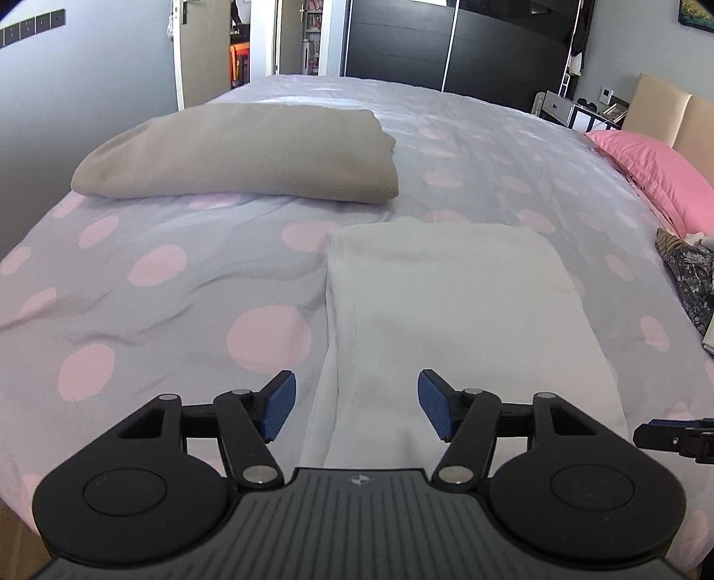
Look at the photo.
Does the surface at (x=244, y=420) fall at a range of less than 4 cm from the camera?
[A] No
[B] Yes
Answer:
[A] No
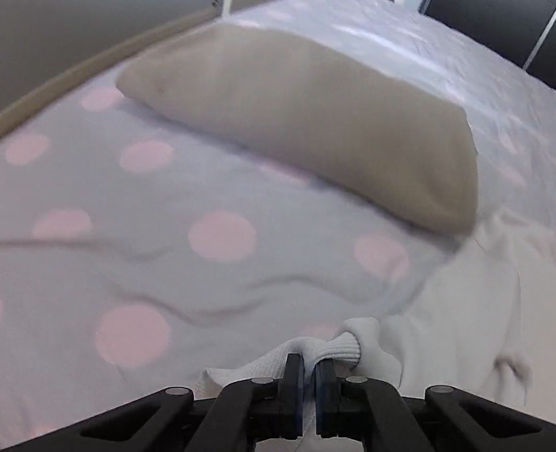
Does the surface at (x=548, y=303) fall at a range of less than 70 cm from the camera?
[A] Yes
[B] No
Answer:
[A] Yes
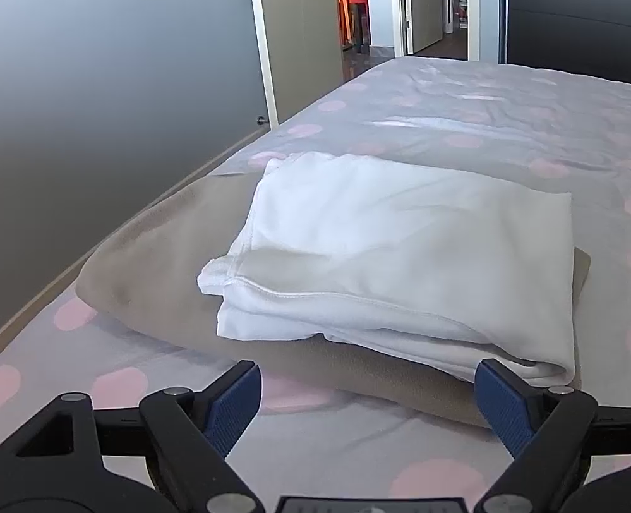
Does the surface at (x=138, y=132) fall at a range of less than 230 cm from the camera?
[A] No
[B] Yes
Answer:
[B] Yes
